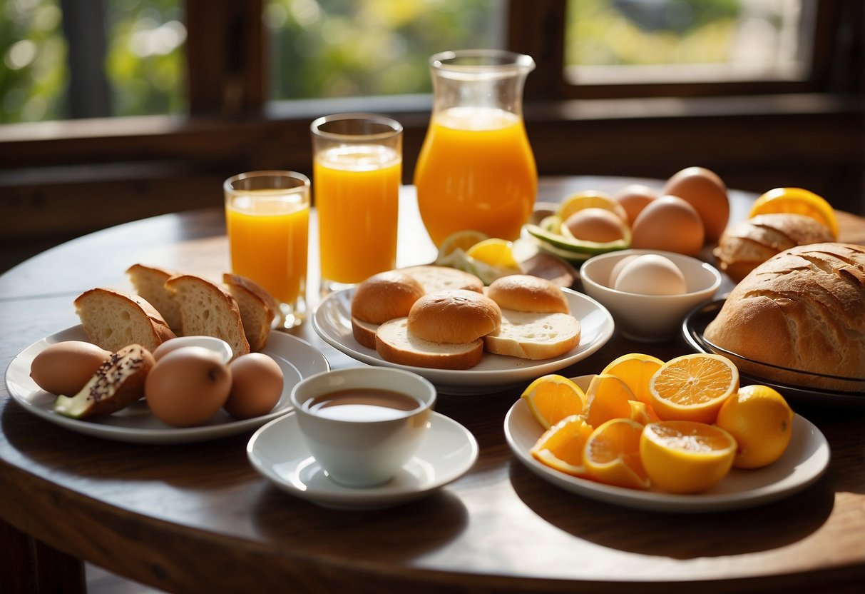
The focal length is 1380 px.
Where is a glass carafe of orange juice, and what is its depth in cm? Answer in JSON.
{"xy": [476, 146], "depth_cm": 136.4}
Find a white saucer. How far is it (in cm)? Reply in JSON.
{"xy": [317, 488], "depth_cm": 88.4}
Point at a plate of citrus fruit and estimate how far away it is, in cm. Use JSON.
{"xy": [665, 436], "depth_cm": 90.7}
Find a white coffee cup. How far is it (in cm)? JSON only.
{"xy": [364, 421], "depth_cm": 86.3}
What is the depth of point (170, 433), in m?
0.935
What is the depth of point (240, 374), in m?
0.969
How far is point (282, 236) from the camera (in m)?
1.231
